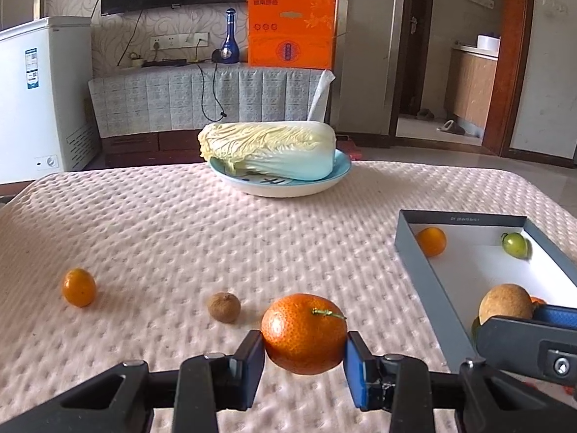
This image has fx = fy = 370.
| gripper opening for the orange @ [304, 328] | 0.035 m |
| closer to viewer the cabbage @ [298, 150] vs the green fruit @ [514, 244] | the green fruit |
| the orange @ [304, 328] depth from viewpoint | 0.142 m |
